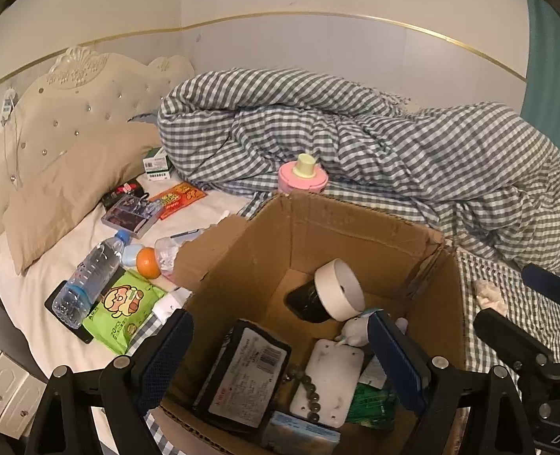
- Not the pixel distance, the real one: how far is point (212, 406) from point (479, 248)?
- about 595 mm
- Not the pixel distance, the real one: how far is point (172, 182) from point (79, 179)?
- about 295 mm
- Not the pixel distance, the real one: how far is point (389, 388) from point (353, 189)?
- about 377 mm
- Point (333, 397) vs point (479, 248), which is nearer the lens?
- point (333, 397)
- What is the depth value of point (212, 406)?
- about 180 mm
- distance camera point (353, 189)
- about 485 mm
- So how far away from us is point (172, 182) in this picture?
- about 624 mm
- Looking at this photo, would you say point (389, 388) is nearer to the camera than point (79, 179)? True or false?
- true
